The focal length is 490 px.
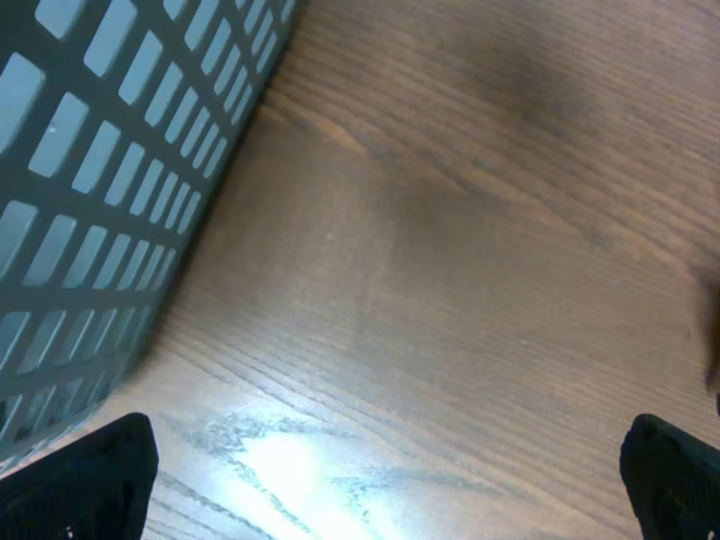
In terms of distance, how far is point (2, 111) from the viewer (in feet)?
0.425

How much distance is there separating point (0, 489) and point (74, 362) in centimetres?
18.0

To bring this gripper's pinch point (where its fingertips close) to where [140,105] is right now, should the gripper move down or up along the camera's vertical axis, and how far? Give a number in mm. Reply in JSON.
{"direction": "up", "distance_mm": 96}

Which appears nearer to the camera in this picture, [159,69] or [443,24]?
[159,69]

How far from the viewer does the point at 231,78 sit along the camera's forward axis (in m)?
0.261

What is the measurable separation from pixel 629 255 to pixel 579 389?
100 millimetres

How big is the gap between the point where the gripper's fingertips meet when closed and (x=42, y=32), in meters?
0.135

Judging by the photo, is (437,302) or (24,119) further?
(437,302)

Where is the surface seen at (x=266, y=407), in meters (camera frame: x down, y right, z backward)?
(0.092, -0.062, -0.329)

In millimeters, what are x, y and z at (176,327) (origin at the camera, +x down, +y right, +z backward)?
(39, -124, -336)

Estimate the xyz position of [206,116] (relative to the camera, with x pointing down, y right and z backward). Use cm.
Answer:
(-7.8, -7.7, -25.0)

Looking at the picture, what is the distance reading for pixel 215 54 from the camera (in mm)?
229

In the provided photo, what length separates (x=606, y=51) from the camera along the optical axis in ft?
1.133

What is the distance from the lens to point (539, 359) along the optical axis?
0.326m

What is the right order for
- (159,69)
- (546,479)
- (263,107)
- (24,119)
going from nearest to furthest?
1. (24,119)
2. (159,69)
3. (546,479)
4. (263,107)

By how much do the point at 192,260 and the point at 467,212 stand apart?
192 mm

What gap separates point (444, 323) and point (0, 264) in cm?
24.7

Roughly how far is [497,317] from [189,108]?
0.227 metres

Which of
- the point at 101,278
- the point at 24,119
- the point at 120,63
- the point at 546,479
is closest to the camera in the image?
the point at 24,119

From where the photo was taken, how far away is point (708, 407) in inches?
12.54

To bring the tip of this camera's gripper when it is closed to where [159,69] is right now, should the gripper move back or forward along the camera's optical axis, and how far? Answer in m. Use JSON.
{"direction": "forward", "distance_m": 0.095}

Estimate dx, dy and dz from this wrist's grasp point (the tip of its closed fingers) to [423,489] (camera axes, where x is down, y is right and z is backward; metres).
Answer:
(0.112, 0.038, -0.225)

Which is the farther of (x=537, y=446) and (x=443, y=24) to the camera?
(x=443, y=24)

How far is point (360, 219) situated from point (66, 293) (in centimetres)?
19.0

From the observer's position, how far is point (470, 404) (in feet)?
1.066

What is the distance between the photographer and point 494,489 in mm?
319

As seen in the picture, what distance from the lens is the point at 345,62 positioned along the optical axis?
13.82 inches
